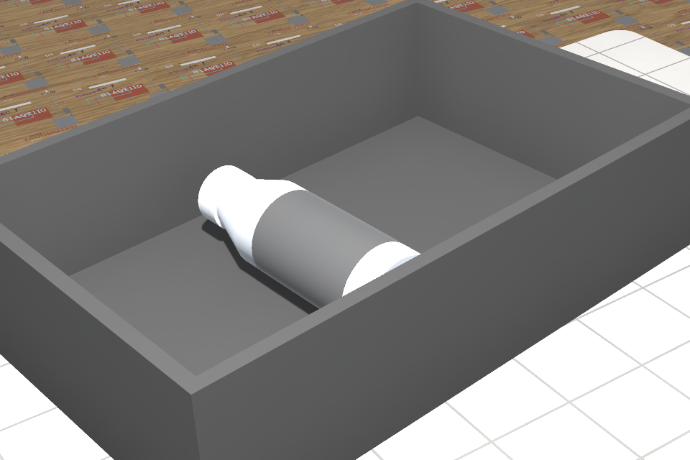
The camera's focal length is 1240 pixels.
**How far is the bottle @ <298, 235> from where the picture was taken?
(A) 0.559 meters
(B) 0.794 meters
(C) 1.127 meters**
A

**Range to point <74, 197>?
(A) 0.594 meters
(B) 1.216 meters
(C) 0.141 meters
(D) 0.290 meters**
A

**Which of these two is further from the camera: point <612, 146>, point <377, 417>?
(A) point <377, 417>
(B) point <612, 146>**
B

